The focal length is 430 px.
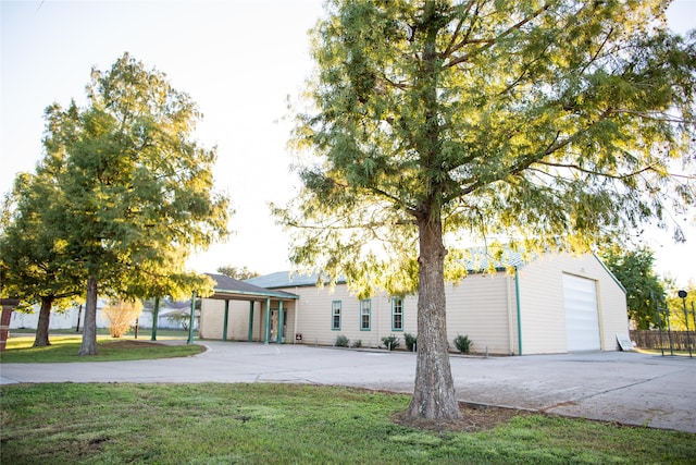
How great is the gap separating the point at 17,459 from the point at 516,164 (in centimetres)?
598

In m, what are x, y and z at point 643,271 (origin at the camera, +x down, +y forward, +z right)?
(3.22, 35.53, 24.28)

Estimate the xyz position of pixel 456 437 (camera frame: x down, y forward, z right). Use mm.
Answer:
(2314, 4891, 1225)

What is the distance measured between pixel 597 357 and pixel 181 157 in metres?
18.0

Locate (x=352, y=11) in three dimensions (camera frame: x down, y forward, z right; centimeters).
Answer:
(-299, 585, 7)

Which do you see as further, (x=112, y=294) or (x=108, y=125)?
(x=112, y=294)

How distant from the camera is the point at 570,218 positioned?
5.67m

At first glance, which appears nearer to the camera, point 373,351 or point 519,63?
point 519,63

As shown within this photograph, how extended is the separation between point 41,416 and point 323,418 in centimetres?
339

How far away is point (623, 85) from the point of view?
4867 mm

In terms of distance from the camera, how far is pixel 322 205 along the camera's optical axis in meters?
6.61

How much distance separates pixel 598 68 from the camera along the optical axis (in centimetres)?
518

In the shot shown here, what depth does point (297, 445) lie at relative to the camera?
14.0 ft

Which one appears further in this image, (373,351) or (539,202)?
(373,351)

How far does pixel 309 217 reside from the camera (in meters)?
6.95

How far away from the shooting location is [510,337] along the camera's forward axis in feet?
57.4

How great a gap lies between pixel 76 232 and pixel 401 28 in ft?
42.5

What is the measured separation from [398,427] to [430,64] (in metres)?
4.87

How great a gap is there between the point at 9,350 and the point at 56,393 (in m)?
12.5

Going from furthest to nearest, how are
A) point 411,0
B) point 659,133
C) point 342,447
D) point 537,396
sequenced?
point 537,396, point 411,0, point 659,133, point 342,447

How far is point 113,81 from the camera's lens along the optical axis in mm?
15984

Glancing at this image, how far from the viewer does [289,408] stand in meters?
6.13

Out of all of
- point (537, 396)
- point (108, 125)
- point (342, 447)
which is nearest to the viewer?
point (342, 447)
